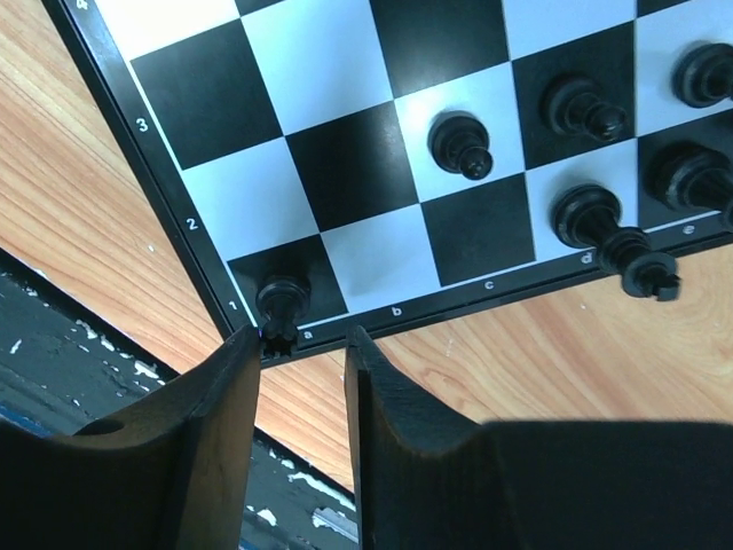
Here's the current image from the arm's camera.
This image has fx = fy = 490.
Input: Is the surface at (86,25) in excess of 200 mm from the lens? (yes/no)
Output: No.
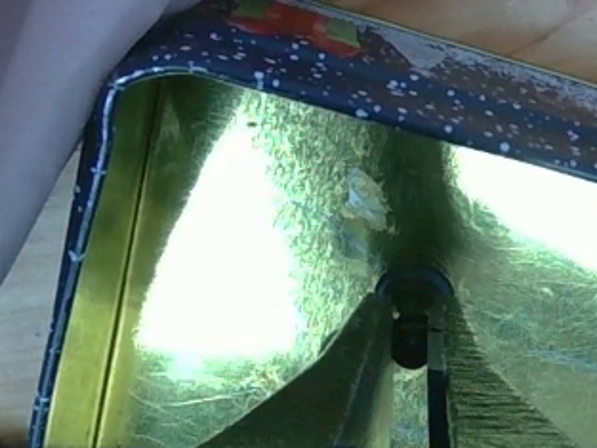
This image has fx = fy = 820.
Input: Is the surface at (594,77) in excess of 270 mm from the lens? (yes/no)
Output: No.
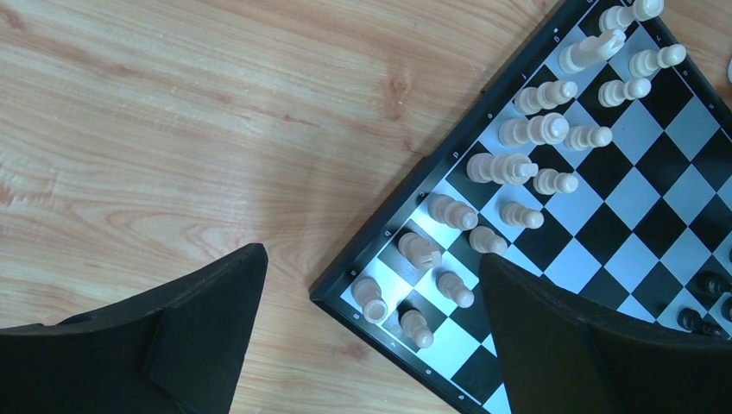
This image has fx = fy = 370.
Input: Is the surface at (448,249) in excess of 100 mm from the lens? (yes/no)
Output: Yes.
